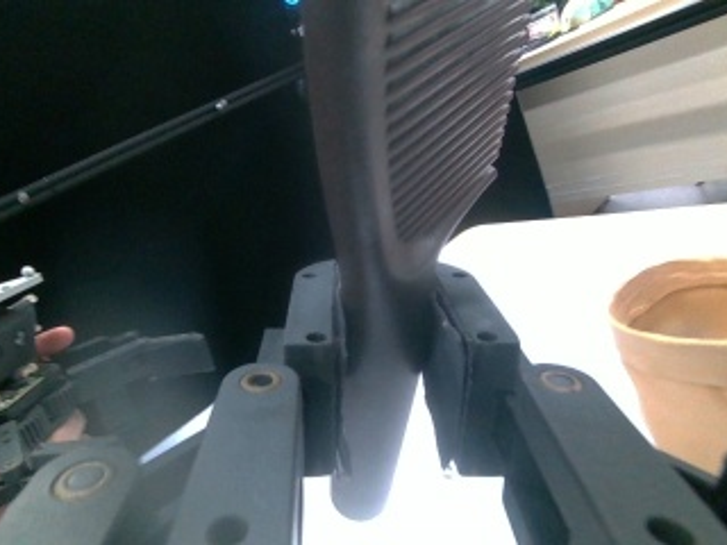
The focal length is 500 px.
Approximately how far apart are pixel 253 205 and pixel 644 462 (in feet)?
4.486

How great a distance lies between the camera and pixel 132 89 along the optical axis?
1170 millimetres

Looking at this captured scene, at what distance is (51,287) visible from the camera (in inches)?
42.26

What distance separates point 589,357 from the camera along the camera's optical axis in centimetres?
31.3

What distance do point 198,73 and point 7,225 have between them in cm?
59.4

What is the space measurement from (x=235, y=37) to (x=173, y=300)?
0.734 m

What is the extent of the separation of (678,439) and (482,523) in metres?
0.096

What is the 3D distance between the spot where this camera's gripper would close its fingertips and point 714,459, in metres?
0.170

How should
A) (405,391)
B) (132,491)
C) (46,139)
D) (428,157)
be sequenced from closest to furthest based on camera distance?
(132,491), (428,157), (405,391), (46,139)

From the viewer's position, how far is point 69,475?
5.3 centimetres

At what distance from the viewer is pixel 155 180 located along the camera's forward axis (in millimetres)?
1204

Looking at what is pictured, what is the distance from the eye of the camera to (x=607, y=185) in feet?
5.194

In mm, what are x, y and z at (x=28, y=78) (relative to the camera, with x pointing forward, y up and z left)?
(1037, 428, 738)

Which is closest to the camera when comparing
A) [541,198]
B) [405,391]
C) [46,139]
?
[405,391]

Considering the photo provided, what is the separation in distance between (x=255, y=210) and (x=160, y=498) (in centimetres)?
135.4

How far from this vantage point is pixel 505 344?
0.076m

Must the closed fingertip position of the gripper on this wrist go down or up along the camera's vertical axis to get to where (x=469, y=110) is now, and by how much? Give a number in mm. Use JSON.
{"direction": "up", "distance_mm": 33}

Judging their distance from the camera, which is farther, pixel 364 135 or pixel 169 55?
pixel 169 55

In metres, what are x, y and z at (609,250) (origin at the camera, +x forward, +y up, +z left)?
(0.425, 0.018, -0.206)

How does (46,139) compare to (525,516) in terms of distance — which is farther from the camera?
(46,139)

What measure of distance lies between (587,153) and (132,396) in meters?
1.588

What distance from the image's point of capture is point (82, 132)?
43.56 inches

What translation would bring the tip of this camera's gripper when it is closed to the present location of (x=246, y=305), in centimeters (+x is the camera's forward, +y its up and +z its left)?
(124.4, -8.5, 32.9)

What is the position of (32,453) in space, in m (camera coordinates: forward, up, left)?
(0.206, -0.079, 0.144)

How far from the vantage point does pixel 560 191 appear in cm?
171.7

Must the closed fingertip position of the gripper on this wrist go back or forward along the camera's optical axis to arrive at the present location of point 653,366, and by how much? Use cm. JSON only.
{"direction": "forward", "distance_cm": 8.3}

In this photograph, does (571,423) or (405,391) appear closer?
(571,423)
